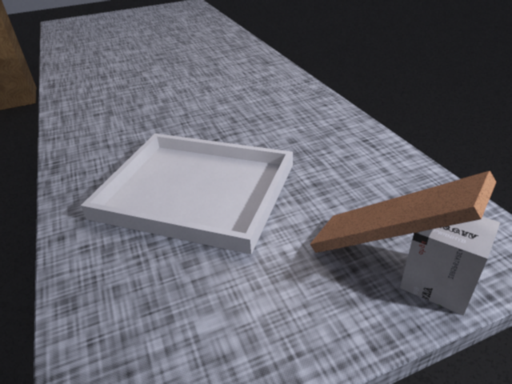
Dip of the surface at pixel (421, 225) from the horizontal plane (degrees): 90 deg
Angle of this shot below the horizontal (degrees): 38 deg
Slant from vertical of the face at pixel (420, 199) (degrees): 51 deg
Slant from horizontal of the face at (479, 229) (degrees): 0 deg
